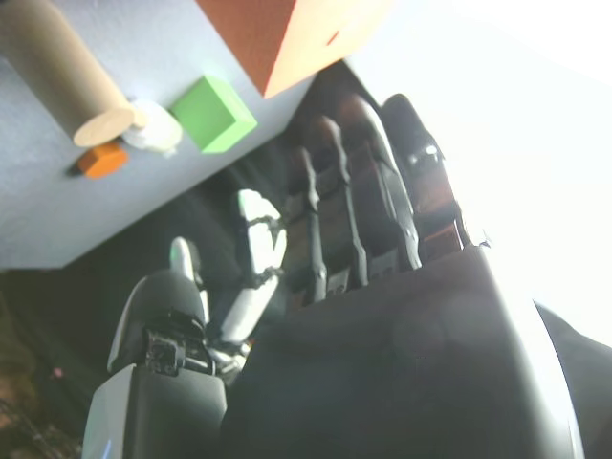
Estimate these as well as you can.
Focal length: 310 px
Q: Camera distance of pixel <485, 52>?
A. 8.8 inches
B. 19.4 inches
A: B
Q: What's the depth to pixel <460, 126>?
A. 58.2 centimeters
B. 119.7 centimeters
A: A
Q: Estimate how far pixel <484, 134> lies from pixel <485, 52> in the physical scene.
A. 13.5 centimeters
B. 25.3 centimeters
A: A
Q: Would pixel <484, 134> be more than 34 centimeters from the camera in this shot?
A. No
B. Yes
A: B
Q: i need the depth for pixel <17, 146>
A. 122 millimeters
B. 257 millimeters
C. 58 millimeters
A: B
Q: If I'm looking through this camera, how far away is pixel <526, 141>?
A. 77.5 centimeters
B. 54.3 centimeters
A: B
